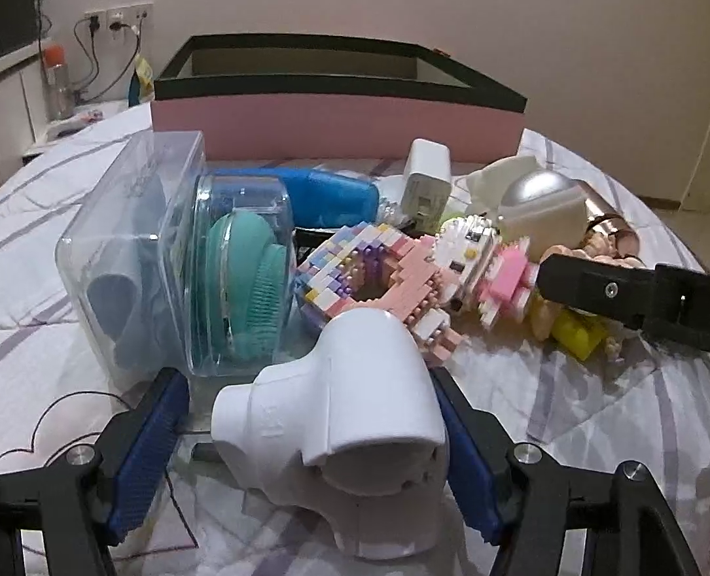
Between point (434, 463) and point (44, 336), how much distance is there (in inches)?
5.61

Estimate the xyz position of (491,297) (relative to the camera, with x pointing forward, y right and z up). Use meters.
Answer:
(0.153, 0.054, -0.004)

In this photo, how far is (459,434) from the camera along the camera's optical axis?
87mm

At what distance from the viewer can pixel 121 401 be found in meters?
0.110

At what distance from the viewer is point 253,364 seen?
4.86 inches

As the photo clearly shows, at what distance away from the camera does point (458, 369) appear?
0.473ft

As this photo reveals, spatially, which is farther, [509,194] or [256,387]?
[509,194]

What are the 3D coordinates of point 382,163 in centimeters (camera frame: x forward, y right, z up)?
(27.2, 2.0, 8.6)

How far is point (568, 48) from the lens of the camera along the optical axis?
4.606 feet

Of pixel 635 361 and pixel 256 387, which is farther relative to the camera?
pixel 635 361

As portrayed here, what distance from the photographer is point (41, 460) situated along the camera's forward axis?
8.6cm

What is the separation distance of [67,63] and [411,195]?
1405 mm

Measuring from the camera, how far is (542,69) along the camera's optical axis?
57.24 inches

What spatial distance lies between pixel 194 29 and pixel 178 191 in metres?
1.307

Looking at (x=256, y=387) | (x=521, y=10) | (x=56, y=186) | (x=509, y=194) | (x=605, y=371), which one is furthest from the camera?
(x=521, y=10)

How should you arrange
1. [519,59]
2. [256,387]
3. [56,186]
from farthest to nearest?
[519,59] > [56,186] > [256,387]

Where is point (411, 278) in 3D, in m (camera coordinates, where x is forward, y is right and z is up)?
(0.141, 0.020, 0.003)

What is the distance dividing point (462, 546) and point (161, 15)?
1.433 metres

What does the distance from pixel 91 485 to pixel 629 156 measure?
8.790 feet

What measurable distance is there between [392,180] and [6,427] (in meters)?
0.243

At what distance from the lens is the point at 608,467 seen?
11.5 cm

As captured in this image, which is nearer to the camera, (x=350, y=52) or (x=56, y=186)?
(x=56, y=186)

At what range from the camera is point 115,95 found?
3.526ft
